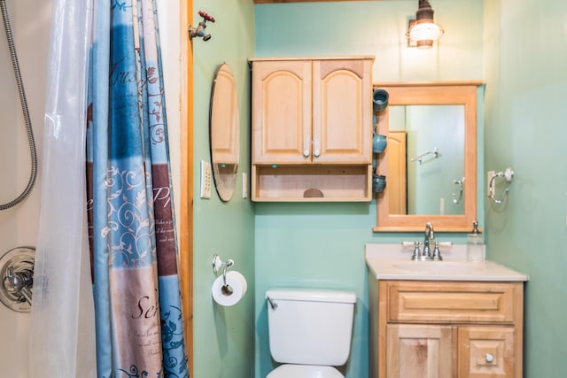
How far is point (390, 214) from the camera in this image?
7.68 ft

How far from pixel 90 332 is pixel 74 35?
64 centimetres

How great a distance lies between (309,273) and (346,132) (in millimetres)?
872

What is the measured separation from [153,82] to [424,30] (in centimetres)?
174

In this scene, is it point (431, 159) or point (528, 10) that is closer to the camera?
point (528, 10)

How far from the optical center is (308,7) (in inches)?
95.3

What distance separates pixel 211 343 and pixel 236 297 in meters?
0.21

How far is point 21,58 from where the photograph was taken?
3.18 ft

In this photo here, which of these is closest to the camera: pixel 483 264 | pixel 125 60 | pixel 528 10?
pixel 125 60

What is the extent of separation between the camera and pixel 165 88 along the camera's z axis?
117 cm

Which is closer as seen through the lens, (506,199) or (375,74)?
(506,199)

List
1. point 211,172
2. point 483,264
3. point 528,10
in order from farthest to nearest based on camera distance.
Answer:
point 483,264 → point 528,10 → point 211,172

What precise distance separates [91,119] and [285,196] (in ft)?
5.19

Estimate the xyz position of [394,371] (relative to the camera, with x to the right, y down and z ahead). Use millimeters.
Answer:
(504, 827, 1806)

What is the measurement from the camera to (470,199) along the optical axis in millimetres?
2301

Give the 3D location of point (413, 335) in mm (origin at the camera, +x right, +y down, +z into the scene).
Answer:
(586, 659, 1798)

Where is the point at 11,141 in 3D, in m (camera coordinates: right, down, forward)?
(-0.66, -0.12, 0.96)

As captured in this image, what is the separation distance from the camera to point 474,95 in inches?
90.8

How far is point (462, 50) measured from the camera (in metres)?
2.34

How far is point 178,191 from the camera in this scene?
1.21 m

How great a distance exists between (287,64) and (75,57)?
1.51 metres

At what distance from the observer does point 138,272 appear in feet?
2.96

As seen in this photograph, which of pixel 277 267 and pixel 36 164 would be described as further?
pixel 277 267
